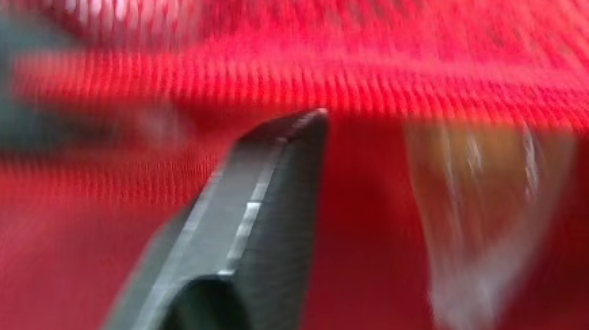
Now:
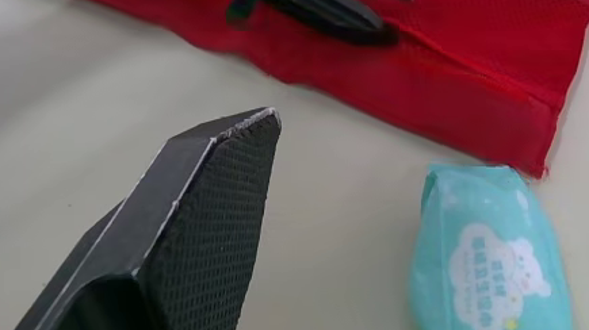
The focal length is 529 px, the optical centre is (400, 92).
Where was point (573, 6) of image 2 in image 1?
out of view
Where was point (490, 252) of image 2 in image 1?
out of view
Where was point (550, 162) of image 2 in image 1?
out of view
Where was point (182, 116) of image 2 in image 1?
out of view
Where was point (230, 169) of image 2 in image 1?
on the gripper
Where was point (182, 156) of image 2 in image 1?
on the gripper
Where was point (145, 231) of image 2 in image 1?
on the gripper
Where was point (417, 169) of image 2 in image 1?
out of view
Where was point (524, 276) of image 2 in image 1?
out of view
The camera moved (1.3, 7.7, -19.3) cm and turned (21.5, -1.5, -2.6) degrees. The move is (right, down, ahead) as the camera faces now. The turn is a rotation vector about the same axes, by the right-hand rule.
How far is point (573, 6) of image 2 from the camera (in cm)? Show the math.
Match in image 1: out of view, so can't triangulate
Estimated depth ≈ 32.7 cm
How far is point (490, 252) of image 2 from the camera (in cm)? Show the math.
Match in image 1: out of view, so can't triangulate
Estimated depth ≈ 18.6 cm
